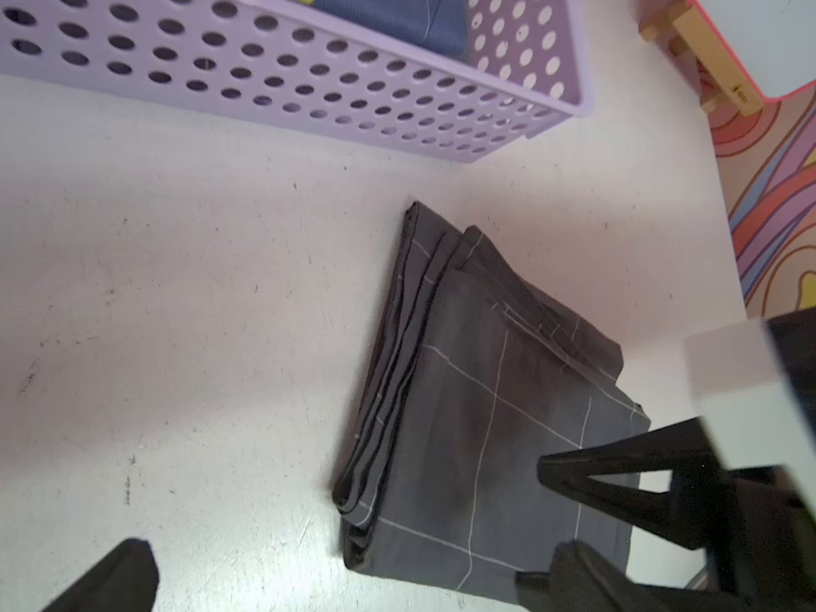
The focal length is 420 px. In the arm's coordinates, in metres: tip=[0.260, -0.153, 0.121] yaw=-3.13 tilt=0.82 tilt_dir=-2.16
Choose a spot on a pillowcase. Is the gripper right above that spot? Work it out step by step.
Pillowcase: pixel (483, 414)
Going straight down, the gripper lands at: (221, 489)
Gap right in the image: about 0.163 m
Gap up in the image: about 0.030 m
Image right, in the arm's axes = (cos(yaw), sin(yaw)) = (cos(-3.13), sin(-3.13)) = (-1.000, -0.012)
Image up, in the arm's axes = (-sin(yaw), cos(yaw)) = (0.012, -1.000)
Move = gap right * image right + gap up * image up = 0.163 * (-1.000, -0.012) + 0.030 * (0.012, -1.000) = (-0.163, -0.032) m
New position = tip + move = (0.260, -0.153) + (-0.163, -0.032) = (0.097, -0.185) m
Distance to move = sqrt((-0.163)^2 + (-0.032)^2) = 0.166 m
Lined up (within 0.02 m)? 0.166 >= 0.02, so no
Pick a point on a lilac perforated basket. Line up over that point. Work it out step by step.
Lilac perforated basket: pixel (204, 56)
Going straight down, the gripper lands at: (221, 489)
Gap right in the image: about -0.027 m
Gap up in the image: about 0.157 m
Image right, in the arm's axes = (cos(yaw), sin(yaw)) = (cos(-3.13), sin(-3.13)) = (-1.000, -0.012)
Image up, in the arm's axes = (-sin(yaw), cos(yaw)) = (0.012, -1.000)
Move = gap right * image right + gap up * image up = -0.027 * (-1.000, -0.012) + 0.157 * (0.012, -1.000) = (0.029, -0.157) m
New position = tip + move = (0.260, -0.153) + (0.029, -0.157) = (0.289, -0.310) m
Distance to move = sqrt(0.029^2 + (-0.157)^2) = 0.160 m
Lined up before the move (within 0.02 m)? 0.160 >= 0.02, so no
